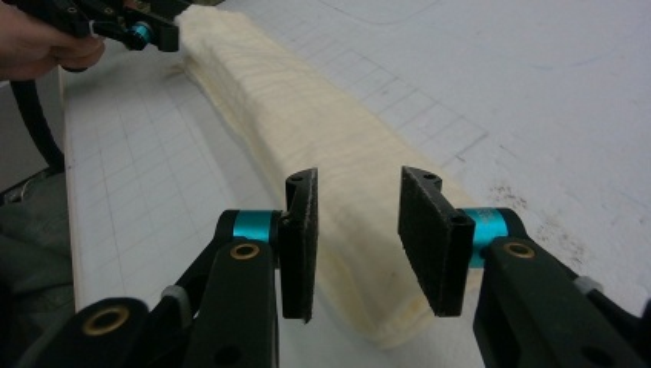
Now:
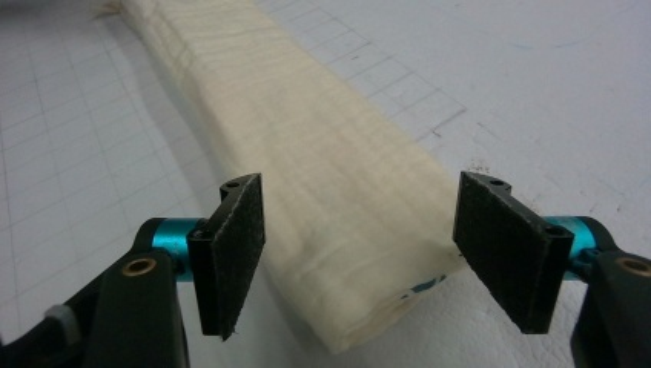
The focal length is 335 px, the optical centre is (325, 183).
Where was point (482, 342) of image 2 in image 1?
hidden
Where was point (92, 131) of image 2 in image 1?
[171, 175]
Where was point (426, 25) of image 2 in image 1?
[448, 55]
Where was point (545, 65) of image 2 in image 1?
[566, 83]
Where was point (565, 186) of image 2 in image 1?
[586, 200]
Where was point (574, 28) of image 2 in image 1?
[597, 43]
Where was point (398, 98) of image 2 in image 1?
[425, 128]
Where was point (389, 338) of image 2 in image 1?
[422, 342]
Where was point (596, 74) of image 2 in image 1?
[619, 88]
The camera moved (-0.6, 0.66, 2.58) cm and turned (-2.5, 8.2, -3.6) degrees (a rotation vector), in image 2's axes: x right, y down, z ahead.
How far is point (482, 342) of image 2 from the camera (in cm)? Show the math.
Same point in image 1: hidden, so can't triangulate
Depth by eye ≈ 10.9 cm
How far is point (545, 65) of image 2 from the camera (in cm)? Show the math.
Same point in image 1: (566, 83)
Lens distortion: small
With the camera's turn undone = (566, 83) rotated by (2.5, -8.2, 3.6) degrees = (508, 89)
Parallax in x = 508 − 545 = -37 px
Pixels from centre = 508 − 325 = 183 px
Depth = (focal length × move right − pixels from centre × move ahead) / parallax = (335 × (-0.6) − 183 × 2.58) / (-37) = (-201 − 472.14) / (-37) = -673.14 / (-37) = 18.2 cm
